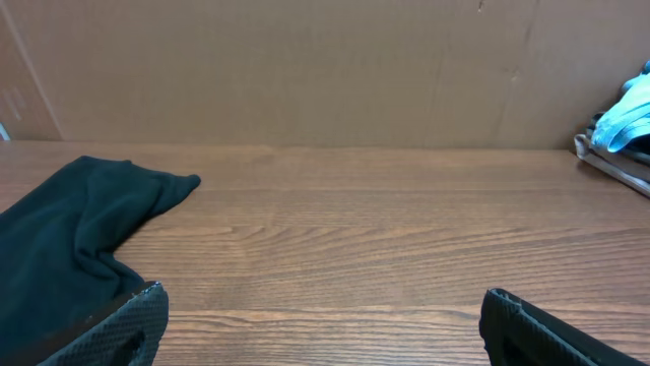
Question: whats the distance to the black fabric located at (68, 224) from the gripper fingers
Reply in plain English.
Answer: 0.388 meters from the fingertips.

